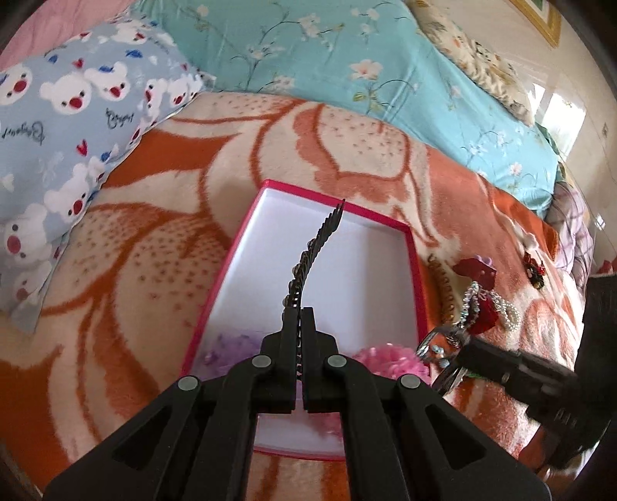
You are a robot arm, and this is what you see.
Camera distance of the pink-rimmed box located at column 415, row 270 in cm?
26.8 centimeters from the camera.
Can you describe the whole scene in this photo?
A shallow white container with a pinkish-red rim lies on a fuzzy orange and cream patterned blanket, with purple and pink scrunched items inside it. Around it are a pillow printed with white bears, a light blue floral cloth and a small group of shiny trinkets. Black gripper parts reach in from the bottom, and a dark, ridged, curved strip rises above them in the middle.
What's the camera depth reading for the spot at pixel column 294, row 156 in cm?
The depth is 36.8 centimeters.
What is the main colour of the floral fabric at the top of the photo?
It is light blue, close to turquoise.
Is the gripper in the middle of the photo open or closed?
The gripper looks closed.
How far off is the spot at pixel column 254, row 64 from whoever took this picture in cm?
The spot at pixel column 254, row 64 sits about 36.8 centimeters away.
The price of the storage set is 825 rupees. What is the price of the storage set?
825 rupees
